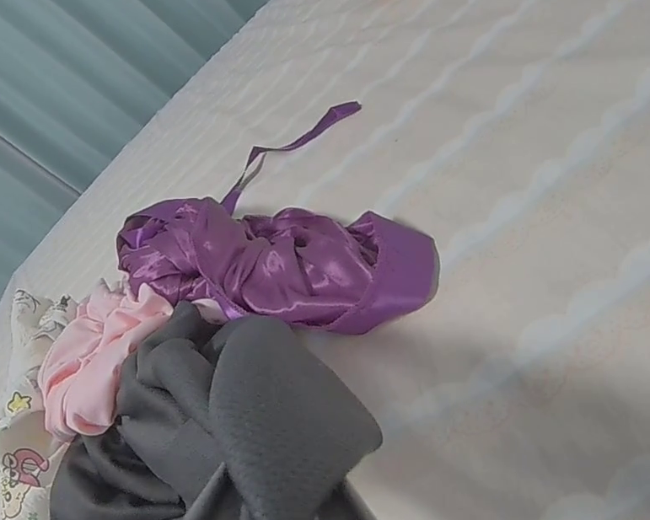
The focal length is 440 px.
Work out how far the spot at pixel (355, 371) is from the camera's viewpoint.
25.4 centimeters

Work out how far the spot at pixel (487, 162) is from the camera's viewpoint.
27.1 centimeters

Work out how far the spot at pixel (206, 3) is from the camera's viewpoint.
129.8 centimeters

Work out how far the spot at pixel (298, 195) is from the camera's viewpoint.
39.5 centimeters

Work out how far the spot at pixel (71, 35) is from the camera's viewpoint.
124.2 centimeters

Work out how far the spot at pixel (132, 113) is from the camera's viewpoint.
148.1 centimeters

